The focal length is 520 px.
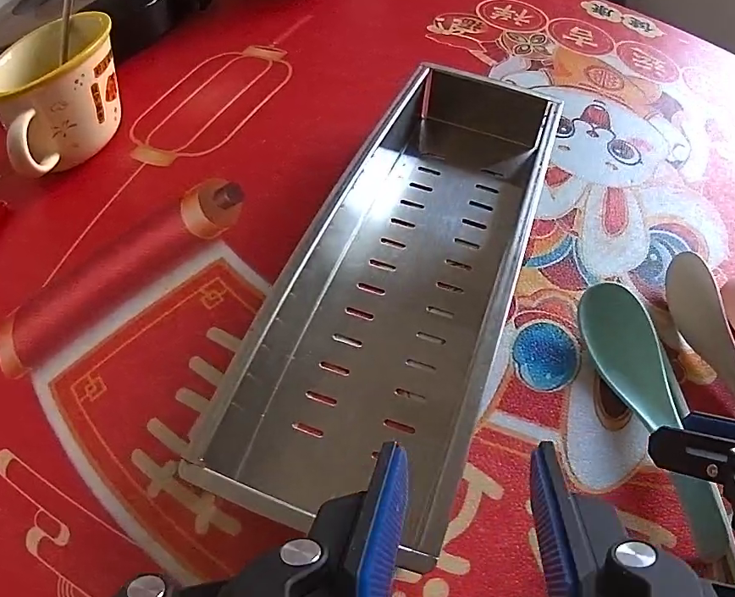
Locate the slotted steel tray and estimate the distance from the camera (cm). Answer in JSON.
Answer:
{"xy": [334, 200], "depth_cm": 24.6}

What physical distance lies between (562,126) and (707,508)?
278 millimetres

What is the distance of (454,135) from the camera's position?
336 mm

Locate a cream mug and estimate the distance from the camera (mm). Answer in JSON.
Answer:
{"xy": [53, 96], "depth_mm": 264}

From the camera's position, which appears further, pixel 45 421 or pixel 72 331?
pixel 72 331

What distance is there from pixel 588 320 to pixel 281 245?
0.167 metres

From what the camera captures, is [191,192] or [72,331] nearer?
[72,331]

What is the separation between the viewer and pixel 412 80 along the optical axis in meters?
0.306

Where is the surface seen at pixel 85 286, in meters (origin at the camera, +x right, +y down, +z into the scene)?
(-0.163, -0.008, 0.269)

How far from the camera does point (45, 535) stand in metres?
0.193

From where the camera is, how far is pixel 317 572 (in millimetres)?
76

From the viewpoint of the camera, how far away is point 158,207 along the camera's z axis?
302 millimetres

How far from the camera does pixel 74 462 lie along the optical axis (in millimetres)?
214

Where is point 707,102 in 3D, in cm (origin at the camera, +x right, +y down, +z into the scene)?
(31.2, -19.4, 39.3)

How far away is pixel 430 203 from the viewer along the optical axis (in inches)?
11.80

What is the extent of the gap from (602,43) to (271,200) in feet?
1.215

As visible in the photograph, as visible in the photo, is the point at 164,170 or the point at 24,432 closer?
the point at 24,432

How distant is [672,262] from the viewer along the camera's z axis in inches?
9.97

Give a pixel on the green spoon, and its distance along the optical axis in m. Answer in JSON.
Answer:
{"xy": [622, 335], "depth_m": 0.234}

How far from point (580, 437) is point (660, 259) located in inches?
5.28
